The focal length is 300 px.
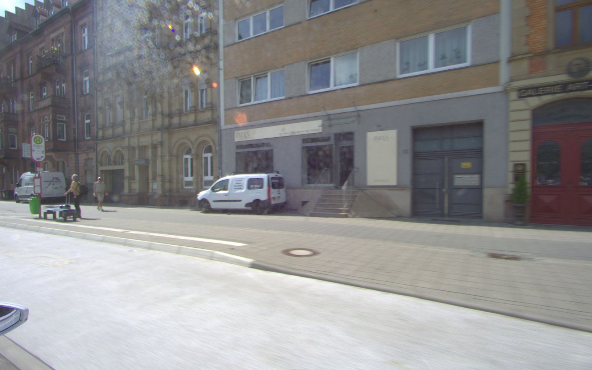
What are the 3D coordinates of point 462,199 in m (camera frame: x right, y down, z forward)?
(6.45, 0.32, 11.79)

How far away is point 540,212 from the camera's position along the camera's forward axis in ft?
33.6

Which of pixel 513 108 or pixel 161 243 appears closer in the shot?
pixel 161 243

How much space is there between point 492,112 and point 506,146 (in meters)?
1.25

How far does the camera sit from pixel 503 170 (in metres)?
10.6

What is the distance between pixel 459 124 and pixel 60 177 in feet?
95.6

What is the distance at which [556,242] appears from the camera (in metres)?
7.22

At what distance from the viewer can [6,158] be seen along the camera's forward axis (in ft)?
103

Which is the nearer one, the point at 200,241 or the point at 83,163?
the point at 200,241

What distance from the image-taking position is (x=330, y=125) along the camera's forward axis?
13.0 meters

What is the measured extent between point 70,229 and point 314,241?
7.43m

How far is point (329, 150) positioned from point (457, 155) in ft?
31.2

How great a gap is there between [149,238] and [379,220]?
7586mm

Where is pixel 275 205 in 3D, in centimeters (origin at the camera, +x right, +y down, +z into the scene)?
(-95, 61, 1344)

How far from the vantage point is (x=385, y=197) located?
12.7m

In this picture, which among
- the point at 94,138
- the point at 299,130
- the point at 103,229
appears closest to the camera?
the point at 103,229

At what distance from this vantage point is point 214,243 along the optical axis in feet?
21.4

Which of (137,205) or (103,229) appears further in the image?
(137,205)

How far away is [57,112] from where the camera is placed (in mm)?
25570

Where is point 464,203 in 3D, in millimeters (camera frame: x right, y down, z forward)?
(6515, 489, 11736)

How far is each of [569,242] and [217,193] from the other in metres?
12.6

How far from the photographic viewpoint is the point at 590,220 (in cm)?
958

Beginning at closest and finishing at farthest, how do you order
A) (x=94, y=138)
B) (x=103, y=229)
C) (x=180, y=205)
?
(x=103, y=229)
(x=180, y=205)
(x=94, y=138)
